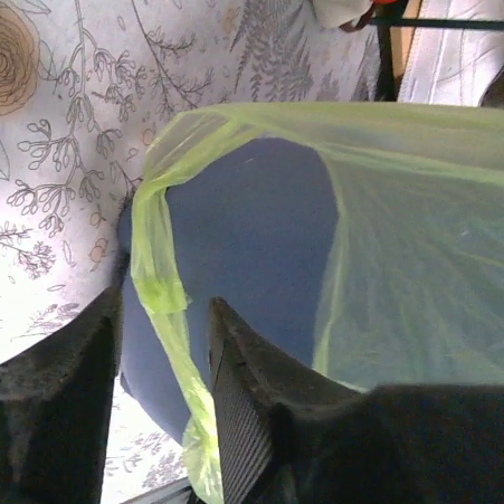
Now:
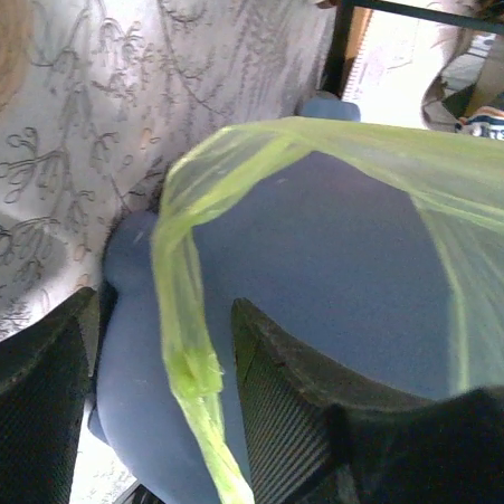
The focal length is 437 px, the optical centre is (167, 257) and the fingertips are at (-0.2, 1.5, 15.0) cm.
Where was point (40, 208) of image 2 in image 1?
[56, 177]
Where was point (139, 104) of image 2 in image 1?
[137, 110]
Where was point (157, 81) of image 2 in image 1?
[152, 93]
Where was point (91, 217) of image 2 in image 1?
[102, 192]
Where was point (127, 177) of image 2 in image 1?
[135, 165]
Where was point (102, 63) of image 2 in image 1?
[98, 79]
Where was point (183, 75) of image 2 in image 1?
[181, 89]
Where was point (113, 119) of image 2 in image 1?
[114, 119]
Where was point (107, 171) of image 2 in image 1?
[114, 158]
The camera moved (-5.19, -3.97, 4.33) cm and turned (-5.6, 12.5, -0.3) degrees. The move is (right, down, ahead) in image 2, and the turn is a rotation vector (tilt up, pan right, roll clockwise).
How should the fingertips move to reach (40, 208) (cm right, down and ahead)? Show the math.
Same point in image 1: (56, 177)
Lens distortion: small
Corrected for the turn = (56, 177) rotated by (5.6, -12.5, 0.3) degrees = (-57, 122)
Disparity in x = -57 - 40 = -97 px
Pixels from centre = -57 - 167 = -224 px
Depth = (focal length * move right - pixels from centre * move ahead) / disparity = (437 * (-5.19) - (-224) * 4.33) / (-97) = (-2268.03 - (-969.92)) / (-97) = -1298.11 / (-97) = 13.4 cm
Right of the camera = (x - centre x) * depth / focal length = (40 - 167) * 13.4 / 437 = -3.9 cm
Down from the camera = (y - centre y) * depth / focal length = (208 - 257) * 13.4 / 437 = -1.5 cm
From the fingertips = (right, down, depth) - fingertips = (-3.9, -1.5, 13.4) - (-0.2, 1.5, 15.0) = (-3.7, -3.0, -1.6) cm
Between the fingers? no
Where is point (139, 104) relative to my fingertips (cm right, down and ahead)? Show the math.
Same point in image 1: (137, 110)
Lens distortion: small
Corrected for the turn = (137, 110) rotated by (5.6, -12.5, 0.3) degrees = (36, 53)
Disparity in x = 36 - 139 = -103 px
Pixels from centre = 36 - 167 = -131 px
Depth = (focal length * move right - pixels from centre * move ahead) / disparity = (437 * (-5.19) - (-131) * 4.33) / (-103) = (-2268.03 - (-567.23)) / (-103) = -1700.8 / (-103) = 16.5 cm
Right of the camera = (x - centre x) * depth / focal length = (139 - 167) * 16.5 / 437 = -1.1 cm
Down from the camera = (y - centre y) * depth / focal length = (104 - 257) * 16.5 / 437 = -5.8 cm
From the fingertips = (right, down, depth) - fingertips = (-1.1, -5.8, 16.5) - (-0.2, 1.5, 15.0) = (-0.9, -7.3, 1.5) cm
Between the fingers? no
